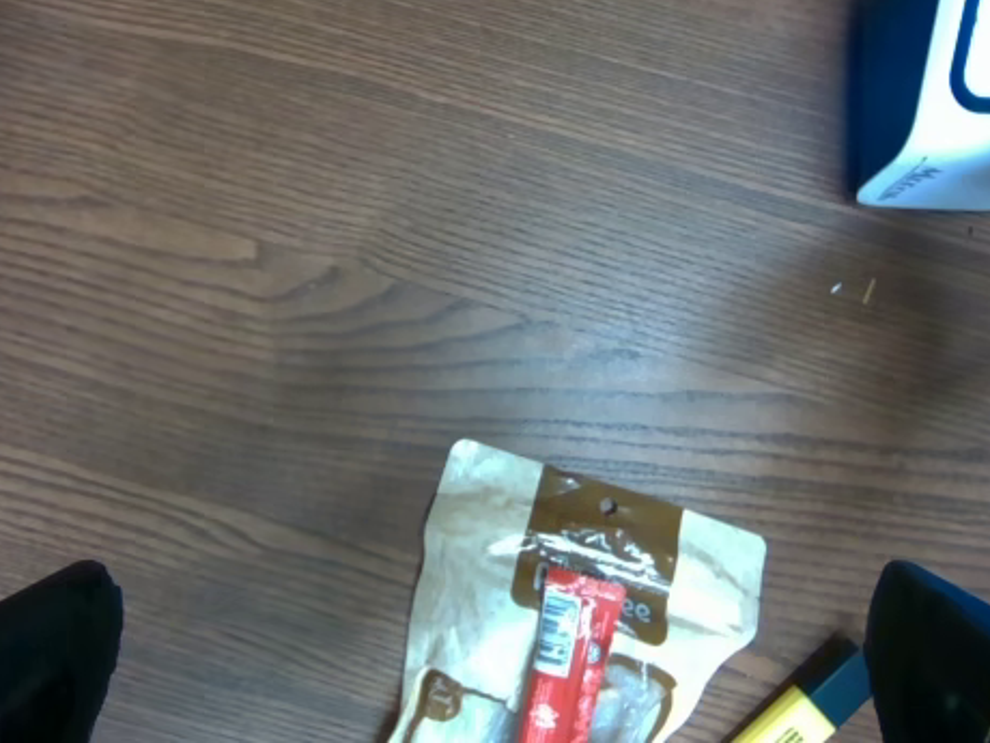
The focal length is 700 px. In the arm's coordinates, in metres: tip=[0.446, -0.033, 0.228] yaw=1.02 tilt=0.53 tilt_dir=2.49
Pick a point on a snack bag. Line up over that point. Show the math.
Snack bag: pixel (526, 517)
Going straight down, the gripper lands at: (453, 464)
Gap right in the image ≈ 0.033 m
Gap up in the image ≈ -0.023 m
Image right, in the arm's axes = (cos(yaw), sin(yaw)) = (cos(1.02), sin(1.02)) = (0.523, 0.852)
Image up, in the arm's axes = (-sin(yaw), cos(yaw)) = (-0.852, 0.523)
Move = gap right × image right + gap up × image up = 0.033 × (0.523, 0.852) + (-0.023) × (-0.852, 0.523) = (0.037, 0.016) m
New position = tip + move = (0.446, -0.033) + (0.037, 0.016) = (0.483, -0.017) m
Distance to move = √(0.037² + 0.016²) = 0.040 m
Already lined up (within 0.02 m)? 0.040 ≥ 0.02, so no
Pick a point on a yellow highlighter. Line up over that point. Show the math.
Yellow highlighter: pixel (816, 703)
Going straight down, the gripper lands at: (453, 464)
Gap right in the image ≈ 0.165 m
Gap up in the image ≈ -0.105 m
Image right, in the arm's axes = (cos(yaw), sin(yaw)) = (cos(1.02), sin(1.02)) = (0.523, 0.852)
Image up, in the arm's axes = (-sin(yaw), cos(yaw)) = (-0.852, 0.523)
Move = gap right × image right + gap up × image up = 0.165 × (0.523, 0.852) + (-0.105) × (-0.852, 0.523) = (0.176, 0.086) m
New position = tip + move = (0.446, -0.033) + (0.176, 0.086) = (0.622, 0.053) m
Distance to move = √(0.176² + 0.086²) = 0.196 m
Already lined up (within 0.02 m)? 0.196 ≥ 0.02, so no
